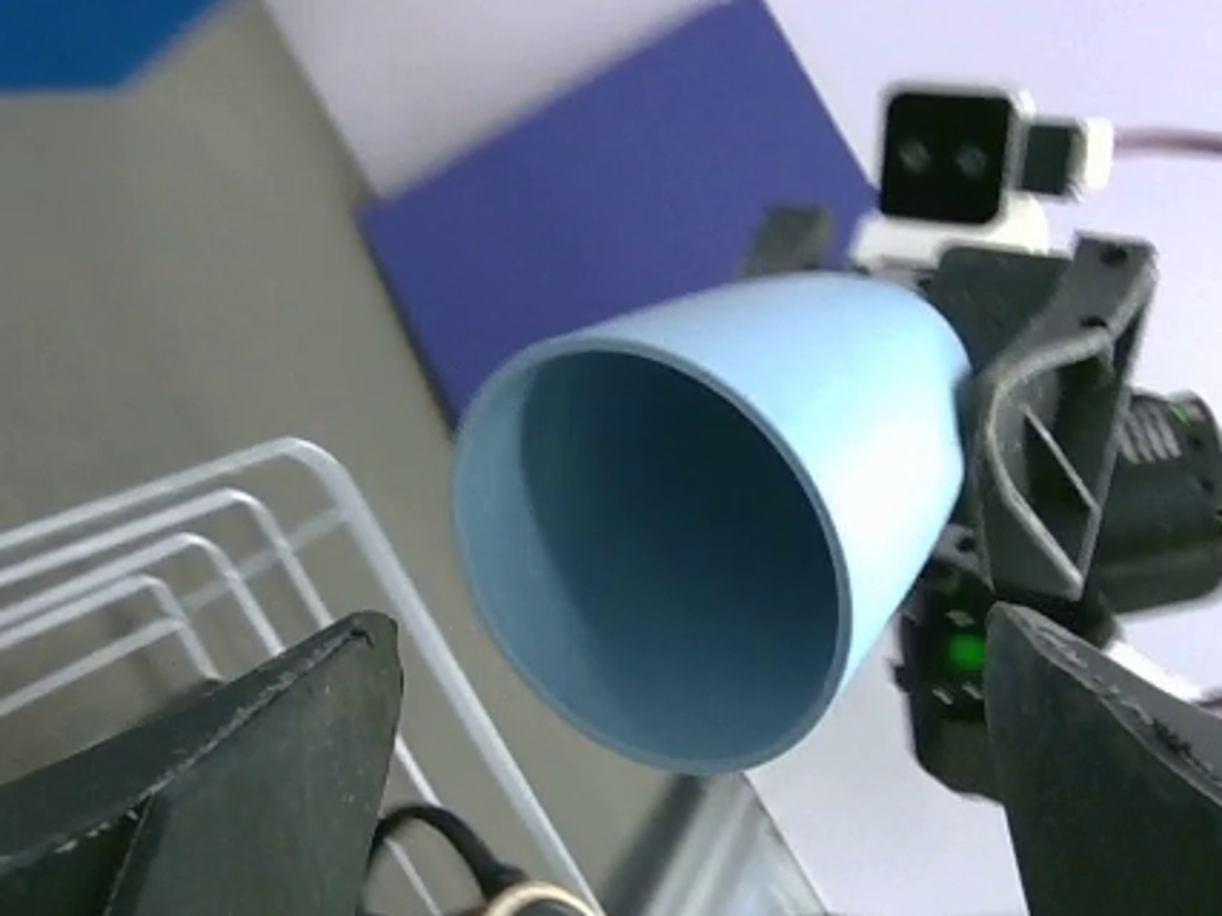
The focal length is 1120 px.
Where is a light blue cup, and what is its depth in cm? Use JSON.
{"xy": [705, 485], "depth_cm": 24.0}
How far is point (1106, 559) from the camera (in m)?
0.370
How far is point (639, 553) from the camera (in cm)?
22.8
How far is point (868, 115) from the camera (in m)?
0.758
